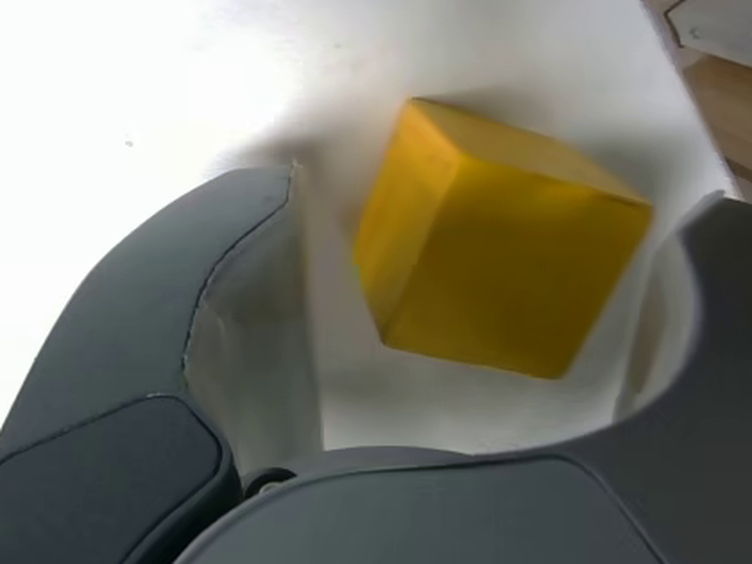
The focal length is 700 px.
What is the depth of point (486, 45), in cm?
15.1
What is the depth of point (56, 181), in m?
0.15
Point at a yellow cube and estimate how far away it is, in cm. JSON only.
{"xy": [509, 246], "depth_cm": 12.7}
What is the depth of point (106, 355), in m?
0.08
